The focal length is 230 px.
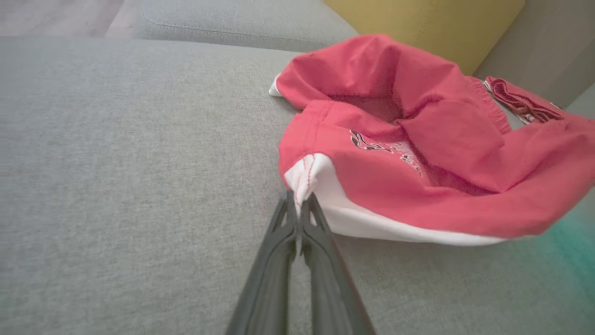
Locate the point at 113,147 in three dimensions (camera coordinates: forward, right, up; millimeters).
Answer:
(143, -119, 19)

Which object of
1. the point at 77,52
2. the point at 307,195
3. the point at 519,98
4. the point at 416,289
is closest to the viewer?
the point at 307,195

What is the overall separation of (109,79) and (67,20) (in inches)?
56.40

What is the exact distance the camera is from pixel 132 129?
0.512 ft

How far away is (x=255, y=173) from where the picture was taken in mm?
153

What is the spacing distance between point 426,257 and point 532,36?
77.5 cm

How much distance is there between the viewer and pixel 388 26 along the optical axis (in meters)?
0.58

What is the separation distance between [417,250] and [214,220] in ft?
0.42

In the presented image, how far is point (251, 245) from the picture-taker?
0.12m

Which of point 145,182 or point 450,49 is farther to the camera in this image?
point 450,49

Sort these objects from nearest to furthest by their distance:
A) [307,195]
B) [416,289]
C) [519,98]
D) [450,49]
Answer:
[307,195], [416,289], [519,98], [450,49]

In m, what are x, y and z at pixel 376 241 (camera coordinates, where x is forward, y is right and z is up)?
(0.144, 0.050, -0.041)

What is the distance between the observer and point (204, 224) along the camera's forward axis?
0.12m

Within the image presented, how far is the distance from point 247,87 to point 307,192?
16.6 cm

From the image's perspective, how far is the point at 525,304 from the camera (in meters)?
0.14

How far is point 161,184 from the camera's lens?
13.4 cm

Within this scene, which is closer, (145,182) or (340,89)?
(145,182)

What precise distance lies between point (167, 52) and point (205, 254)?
0.24 metres

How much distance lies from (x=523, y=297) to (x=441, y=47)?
602 millimetres

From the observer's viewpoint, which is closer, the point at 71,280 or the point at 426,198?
the point at 71,280

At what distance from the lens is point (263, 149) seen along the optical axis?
169 mm

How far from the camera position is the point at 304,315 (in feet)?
0.36

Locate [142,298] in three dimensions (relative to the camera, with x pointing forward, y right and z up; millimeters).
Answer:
(99, -70, -55)
